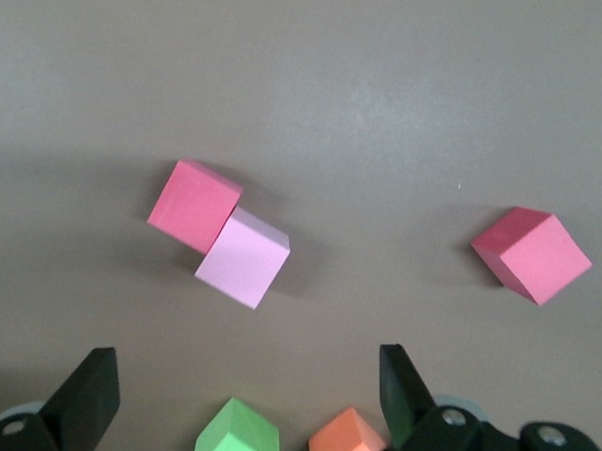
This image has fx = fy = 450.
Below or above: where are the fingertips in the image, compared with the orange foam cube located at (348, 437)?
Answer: above
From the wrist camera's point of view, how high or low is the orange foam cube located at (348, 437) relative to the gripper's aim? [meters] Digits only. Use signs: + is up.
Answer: -0.203
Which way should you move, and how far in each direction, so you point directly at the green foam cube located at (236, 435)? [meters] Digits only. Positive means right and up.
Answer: -0.026, -0.189
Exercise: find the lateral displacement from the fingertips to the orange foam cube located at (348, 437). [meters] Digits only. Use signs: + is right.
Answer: 0.078
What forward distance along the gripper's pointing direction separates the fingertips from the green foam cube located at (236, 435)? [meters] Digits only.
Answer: 0.217
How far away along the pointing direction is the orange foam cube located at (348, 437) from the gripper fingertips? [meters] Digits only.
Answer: 0.231
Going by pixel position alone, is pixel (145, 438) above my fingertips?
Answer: no
